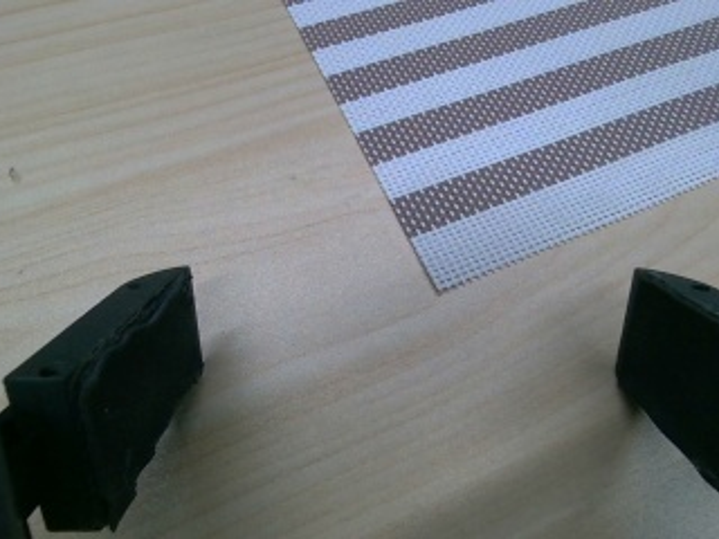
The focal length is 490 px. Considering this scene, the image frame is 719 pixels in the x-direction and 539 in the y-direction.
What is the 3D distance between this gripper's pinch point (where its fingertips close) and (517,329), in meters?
0.025

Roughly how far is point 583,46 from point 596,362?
9.7 cm

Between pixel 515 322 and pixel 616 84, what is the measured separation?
0.081 metres

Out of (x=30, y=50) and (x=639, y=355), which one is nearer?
(x=639, y=355)

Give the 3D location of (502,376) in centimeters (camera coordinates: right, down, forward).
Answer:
(2.9, 2.2, 10.0)

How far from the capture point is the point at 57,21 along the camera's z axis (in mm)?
151

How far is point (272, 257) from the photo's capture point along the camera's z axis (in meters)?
0.113

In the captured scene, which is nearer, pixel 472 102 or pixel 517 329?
pixel 517 329

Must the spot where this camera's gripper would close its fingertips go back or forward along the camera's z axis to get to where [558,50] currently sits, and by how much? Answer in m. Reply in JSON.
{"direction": "forward", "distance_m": 0.029}

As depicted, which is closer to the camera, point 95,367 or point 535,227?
point 95,367

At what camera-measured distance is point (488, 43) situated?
0.144 meters

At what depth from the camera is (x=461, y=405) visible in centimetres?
9.7

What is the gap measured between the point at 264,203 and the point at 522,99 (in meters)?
0.076

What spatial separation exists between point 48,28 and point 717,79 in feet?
0.653

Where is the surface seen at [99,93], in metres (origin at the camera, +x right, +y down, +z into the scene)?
(-0.073, -0.049, 0.137)

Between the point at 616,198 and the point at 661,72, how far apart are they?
0.050 m

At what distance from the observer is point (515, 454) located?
0.093 m

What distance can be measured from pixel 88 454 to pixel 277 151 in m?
0.086

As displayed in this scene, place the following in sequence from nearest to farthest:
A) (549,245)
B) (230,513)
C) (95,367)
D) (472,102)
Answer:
(95,367), (230,513), (549,245), (472,102)

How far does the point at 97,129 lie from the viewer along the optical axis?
13.1 cm

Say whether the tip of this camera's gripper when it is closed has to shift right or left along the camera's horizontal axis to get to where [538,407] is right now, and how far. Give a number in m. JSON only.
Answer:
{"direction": "right", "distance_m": 0.024}

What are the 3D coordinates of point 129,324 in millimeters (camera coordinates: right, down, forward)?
(-33, 8, 71)

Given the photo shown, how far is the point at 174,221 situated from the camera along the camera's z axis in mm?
118

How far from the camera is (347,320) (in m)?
0.106

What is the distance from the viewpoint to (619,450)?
93 millimetres

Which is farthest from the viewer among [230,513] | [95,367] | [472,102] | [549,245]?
[472,102]

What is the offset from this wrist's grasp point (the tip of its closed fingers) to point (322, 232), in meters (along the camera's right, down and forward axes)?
(-0.020, -0.016, 0.002)
